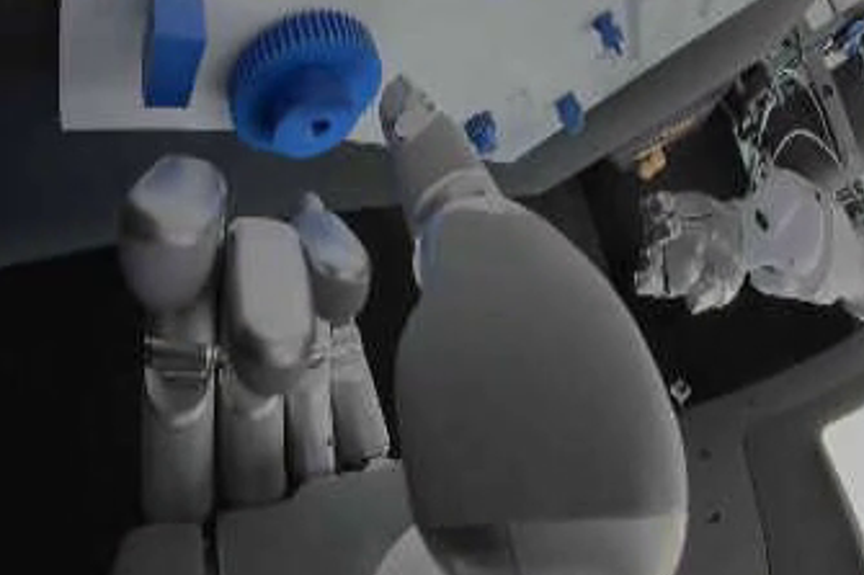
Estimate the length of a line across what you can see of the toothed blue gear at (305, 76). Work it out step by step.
Physical size ≈ 4.5 cm
Edges: (305, 11), (305, 155)
Size in pixels = 155 − 11 = 144 px
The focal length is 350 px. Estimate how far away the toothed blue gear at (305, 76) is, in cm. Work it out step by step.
Distance from the camera = focal length × physical size ÷ size in pixels = 350 × 4.5 ÷ 144 = 10.9 cm
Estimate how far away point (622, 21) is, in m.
0.173
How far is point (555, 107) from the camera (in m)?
0.266
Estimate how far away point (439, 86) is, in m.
0.177
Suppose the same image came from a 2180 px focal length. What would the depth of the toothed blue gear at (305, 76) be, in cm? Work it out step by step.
Distance from the camera = focal length × physical size ÷ size in pixels = 2180 × 4.5 ÷ 144 = 68.1 cm
